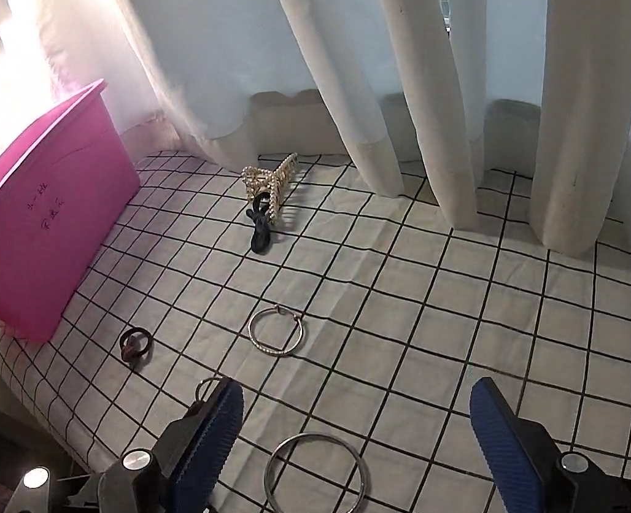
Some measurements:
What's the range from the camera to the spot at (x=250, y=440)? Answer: 25.8 cm
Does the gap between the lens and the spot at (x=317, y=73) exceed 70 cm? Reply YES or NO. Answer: NO
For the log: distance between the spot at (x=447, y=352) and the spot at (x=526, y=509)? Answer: 21.5 cm
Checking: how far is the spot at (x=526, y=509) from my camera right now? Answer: 5.8 cm
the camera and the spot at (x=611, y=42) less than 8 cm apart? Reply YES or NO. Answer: NO
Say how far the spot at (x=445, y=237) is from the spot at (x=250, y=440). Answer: 24.5 cm
